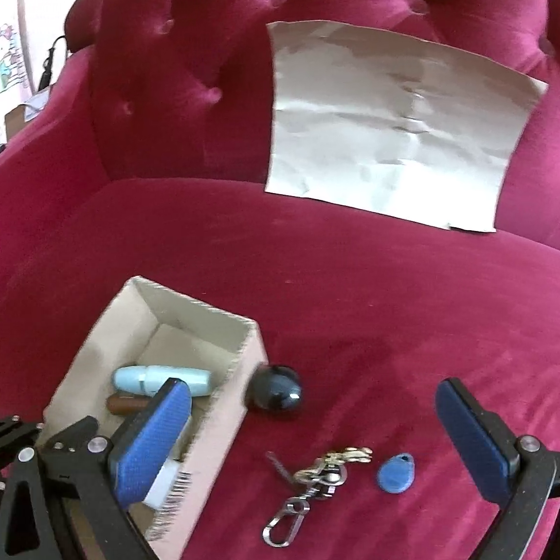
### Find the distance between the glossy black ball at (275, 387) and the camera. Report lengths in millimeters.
About 194mm.

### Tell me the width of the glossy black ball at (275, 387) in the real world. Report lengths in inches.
About 1.5in.

